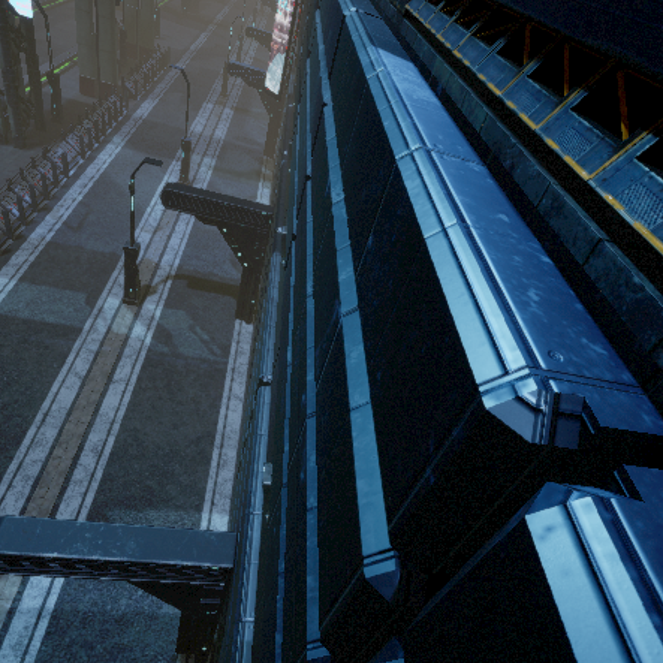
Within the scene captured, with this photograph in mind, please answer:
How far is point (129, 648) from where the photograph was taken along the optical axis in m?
10.2

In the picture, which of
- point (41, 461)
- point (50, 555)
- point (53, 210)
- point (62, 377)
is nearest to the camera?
point (50, 555)

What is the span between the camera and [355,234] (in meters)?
2.92

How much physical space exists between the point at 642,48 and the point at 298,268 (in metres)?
4.48

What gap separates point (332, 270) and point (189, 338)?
615 inches

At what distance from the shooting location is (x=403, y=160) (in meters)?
2.26

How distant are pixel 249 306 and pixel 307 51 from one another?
9074 mm

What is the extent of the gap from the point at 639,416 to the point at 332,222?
9.92 ft

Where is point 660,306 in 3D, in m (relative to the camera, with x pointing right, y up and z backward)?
(0.83, 0.06, -1.18)

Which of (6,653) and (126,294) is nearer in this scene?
(6,653)

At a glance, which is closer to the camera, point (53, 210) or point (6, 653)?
point (6, 653)

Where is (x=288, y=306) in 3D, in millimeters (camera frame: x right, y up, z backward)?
(-546, 307, -6217)

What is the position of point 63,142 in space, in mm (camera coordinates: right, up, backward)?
(-13516, 9442, -25653)

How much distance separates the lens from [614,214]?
1.69m

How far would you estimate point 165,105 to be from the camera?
35.6 meters

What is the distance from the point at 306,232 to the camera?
5.63m

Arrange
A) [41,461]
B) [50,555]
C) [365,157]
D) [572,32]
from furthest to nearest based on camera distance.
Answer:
[41,461]
[50,555]
[365,157]
[572,32]

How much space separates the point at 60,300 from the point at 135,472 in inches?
316

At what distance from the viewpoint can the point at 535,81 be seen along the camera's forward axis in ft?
7.22

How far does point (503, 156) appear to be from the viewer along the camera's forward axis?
2169mm

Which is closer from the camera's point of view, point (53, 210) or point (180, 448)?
point (180, 448)

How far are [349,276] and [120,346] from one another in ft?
51.5

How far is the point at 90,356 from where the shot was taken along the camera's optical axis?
16311 millimetres
